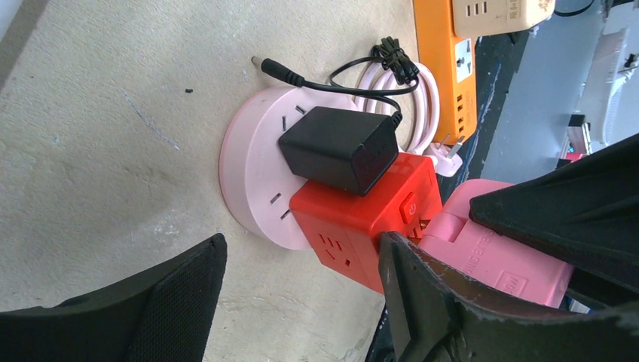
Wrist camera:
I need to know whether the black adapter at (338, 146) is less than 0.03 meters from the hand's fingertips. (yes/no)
no
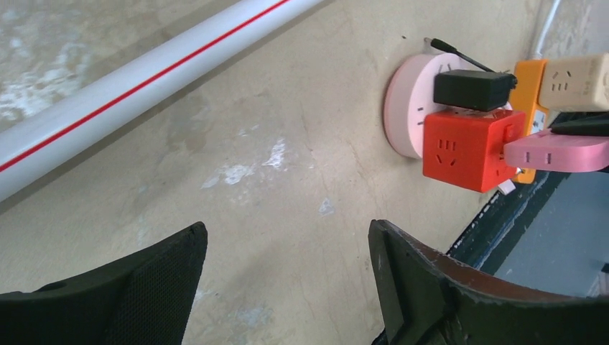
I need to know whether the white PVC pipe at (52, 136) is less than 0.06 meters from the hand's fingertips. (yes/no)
no
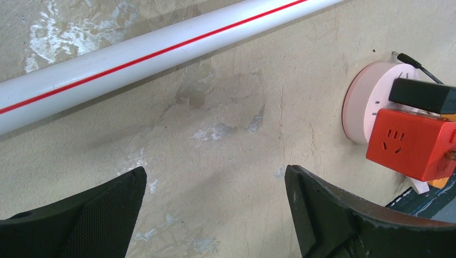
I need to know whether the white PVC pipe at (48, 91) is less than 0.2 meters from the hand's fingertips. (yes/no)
yes
